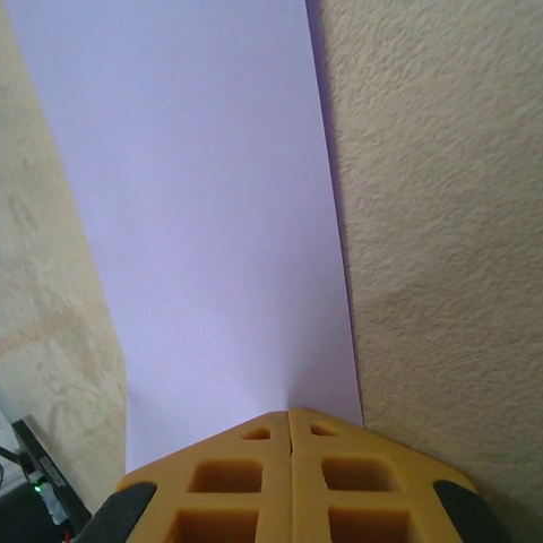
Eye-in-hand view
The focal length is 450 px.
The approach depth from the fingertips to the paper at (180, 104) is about 0.016 m.
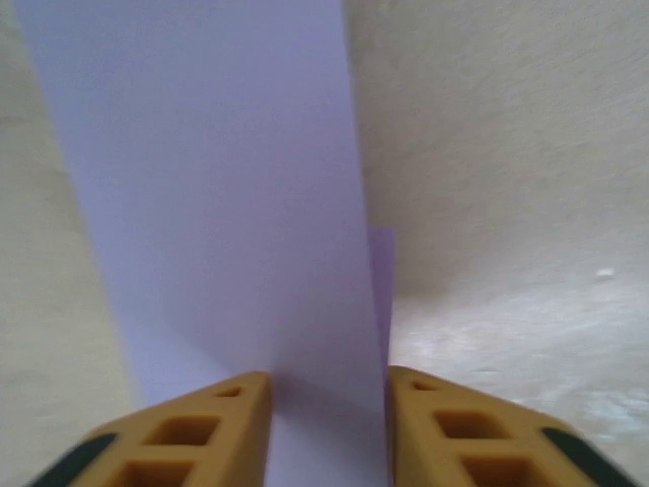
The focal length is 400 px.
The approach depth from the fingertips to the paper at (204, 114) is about 0.030 m.
